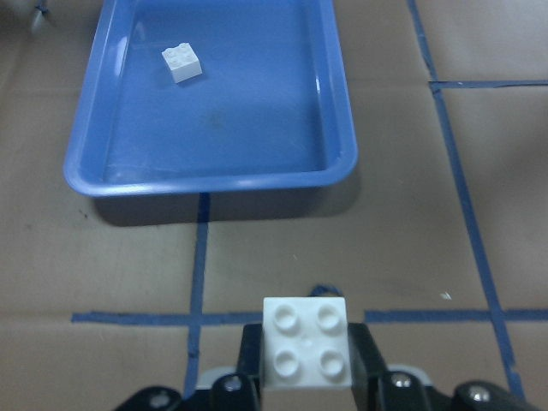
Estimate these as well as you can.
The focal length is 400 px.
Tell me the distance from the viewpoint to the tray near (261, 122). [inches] ~16.2in
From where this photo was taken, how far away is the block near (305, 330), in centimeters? ~14.9cm
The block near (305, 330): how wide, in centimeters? ~3.0cm
